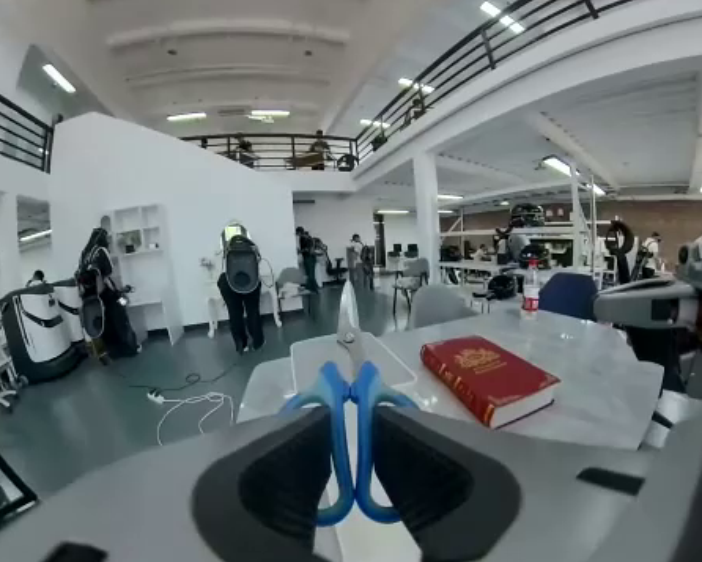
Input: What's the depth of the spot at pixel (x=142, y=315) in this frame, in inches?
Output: approx. 107.7 inches
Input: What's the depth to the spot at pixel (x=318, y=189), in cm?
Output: approx. 492.1 centimetres
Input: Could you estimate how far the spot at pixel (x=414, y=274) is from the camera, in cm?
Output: approx. 326.0 centimetres
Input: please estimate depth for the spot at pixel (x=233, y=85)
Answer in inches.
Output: approx. 194.4 inches
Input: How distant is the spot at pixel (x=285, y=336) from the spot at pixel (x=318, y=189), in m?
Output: approx. 3.376 metres
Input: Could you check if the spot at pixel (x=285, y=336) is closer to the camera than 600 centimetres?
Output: yes
